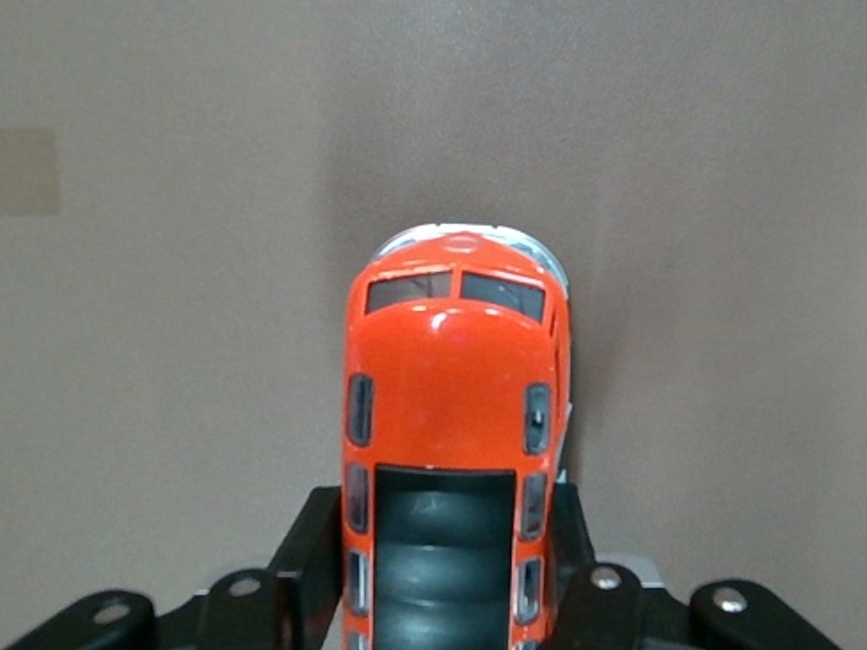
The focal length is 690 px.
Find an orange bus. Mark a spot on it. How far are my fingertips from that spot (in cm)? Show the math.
Where the fingertips would meet: at (445, 521), depth ≈ 16.4 cm
Orange bus: at (457, 315), depth ≈ 13.2 cm
Ahead = object depth - fingertip depth = 13.2 - 16.4 = -3.2 cm
Right of the fingertips ≈ 0.4 cm
Down from the fingertips ≈ -5.2 cm
Total distance = √(ahead² + right² + down²) = √((-3.2)² + 0.4² + (-5.2)²) = 6.1 cm
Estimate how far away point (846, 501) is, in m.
0.185
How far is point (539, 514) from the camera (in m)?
0.138
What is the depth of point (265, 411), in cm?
19.0
